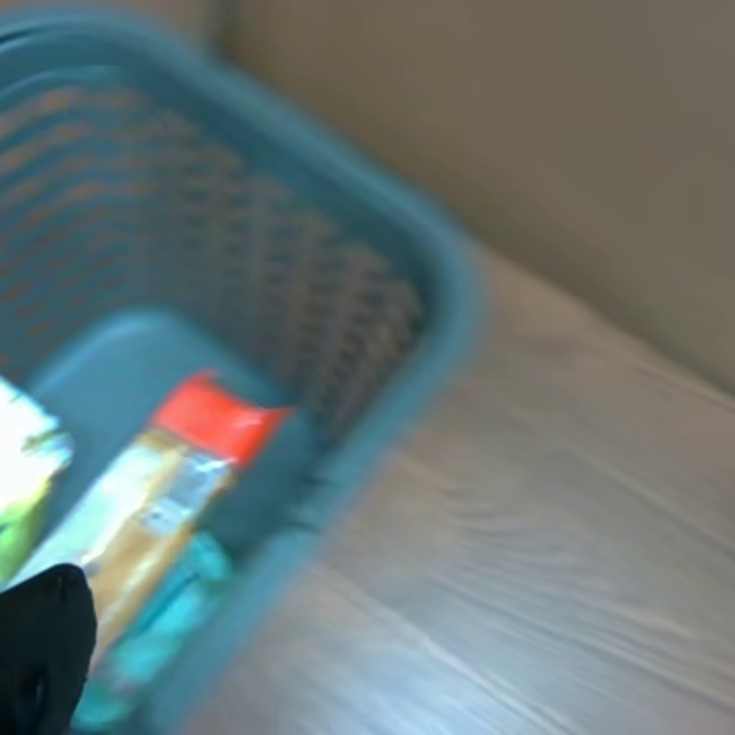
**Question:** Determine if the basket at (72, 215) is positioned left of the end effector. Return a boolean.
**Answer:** true

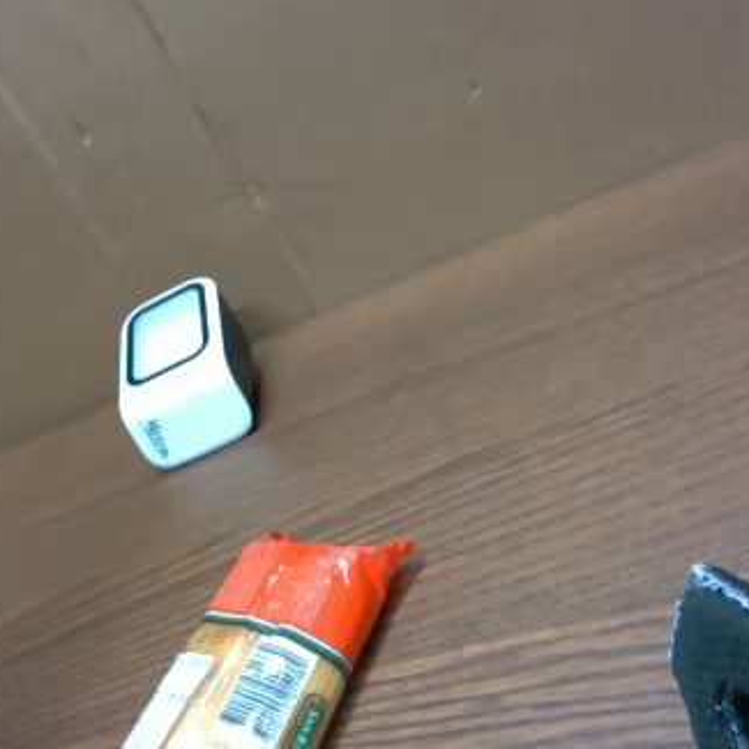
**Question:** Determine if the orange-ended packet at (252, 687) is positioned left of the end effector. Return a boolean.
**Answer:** true

